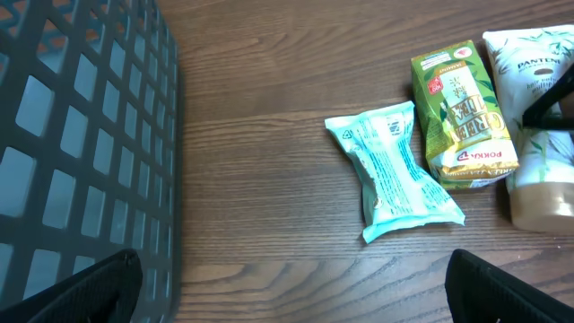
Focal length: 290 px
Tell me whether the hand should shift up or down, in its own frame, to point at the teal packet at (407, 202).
down
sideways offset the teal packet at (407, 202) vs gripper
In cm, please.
right: 9.8
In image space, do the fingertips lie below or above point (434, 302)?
above
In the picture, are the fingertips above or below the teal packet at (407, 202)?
below
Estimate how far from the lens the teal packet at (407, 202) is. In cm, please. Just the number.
23.7
